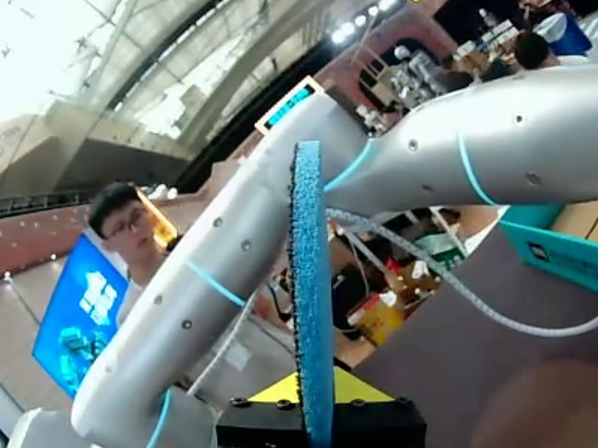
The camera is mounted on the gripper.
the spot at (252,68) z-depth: 6.23 m
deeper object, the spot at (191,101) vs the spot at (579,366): the spot at (191,101)
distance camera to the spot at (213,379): 0.85 m
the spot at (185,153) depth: 7.35 m
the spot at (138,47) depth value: 4.30 m
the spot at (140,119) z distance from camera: 5.45 m
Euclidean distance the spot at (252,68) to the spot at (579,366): 7.09 m
